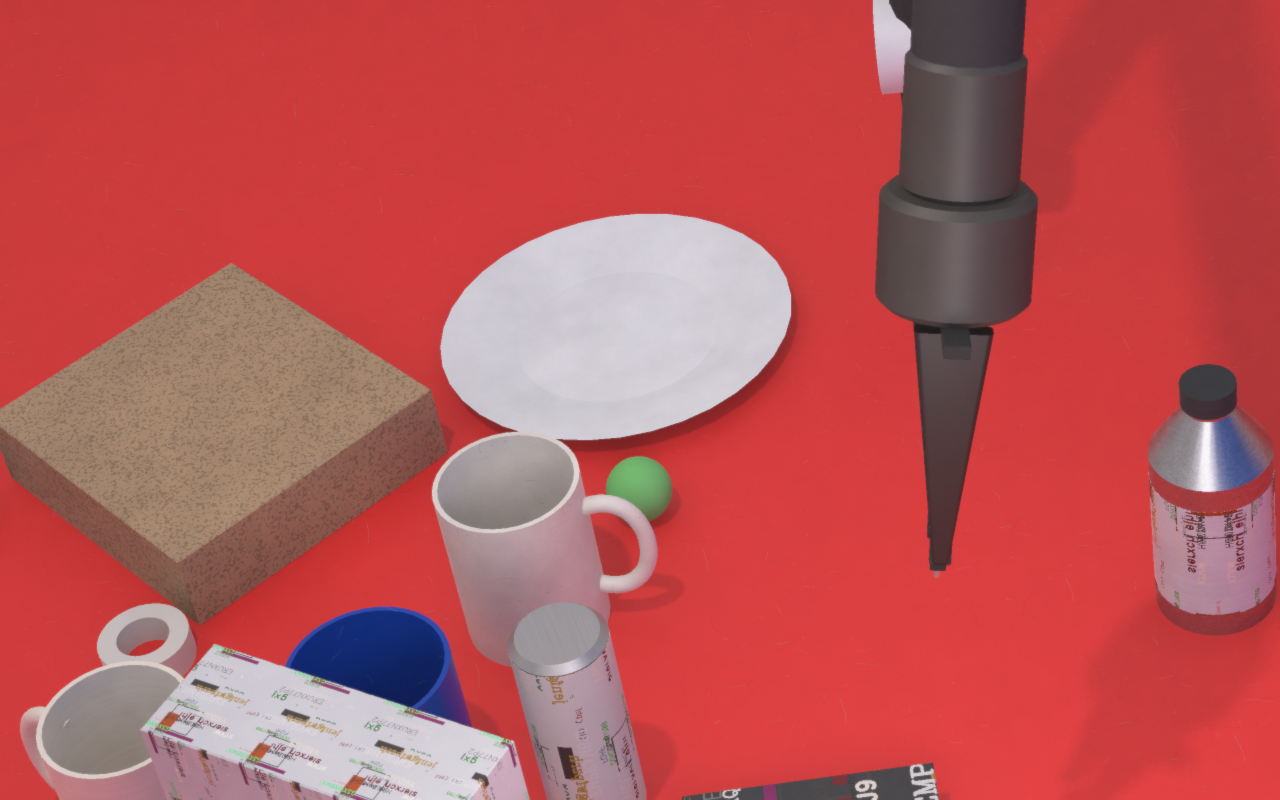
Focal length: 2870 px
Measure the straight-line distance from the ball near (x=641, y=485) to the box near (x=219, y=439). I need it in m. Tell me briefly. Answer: Close to 0.27 m.
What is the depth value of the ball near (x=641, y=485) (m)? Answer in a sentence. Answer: It's 1.70 m away.
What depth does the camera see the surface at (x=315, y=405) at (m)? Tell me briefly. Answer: Depth: 1.78 m.
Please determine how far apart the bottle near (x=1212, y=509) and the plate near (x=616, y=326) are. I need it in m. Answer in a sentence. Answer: They're about 0.48 m apart.
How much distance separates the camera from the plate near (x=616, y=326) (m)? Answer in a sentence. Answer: It's 1.87 m away.
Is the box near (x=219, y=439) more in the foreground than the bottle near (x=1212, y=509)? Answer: no
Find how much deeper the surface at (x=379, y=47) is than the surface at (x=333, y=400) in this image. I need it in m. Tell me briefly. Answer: By about 0.40 m.
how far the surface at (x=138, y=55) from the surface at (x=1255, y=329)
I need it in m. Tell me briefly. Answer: About 0.92 m apart.
